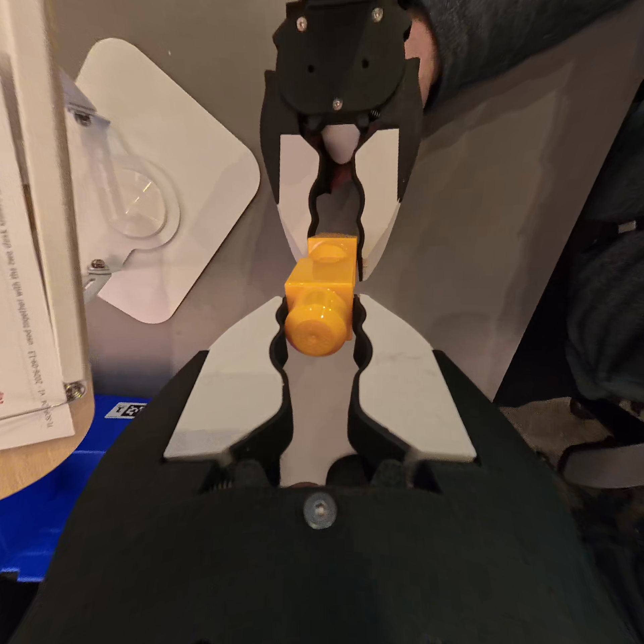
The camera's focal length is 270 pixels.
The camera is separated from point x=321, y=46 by 149 millimeters.
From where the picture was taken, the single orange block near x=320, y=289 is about 118 millimeters away.
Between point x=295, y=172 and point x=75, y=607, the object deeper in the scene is point x=295, y=172.
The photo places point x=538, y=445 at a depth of 1531 millimeters.
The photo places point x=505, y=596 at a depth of 40 millimeters.
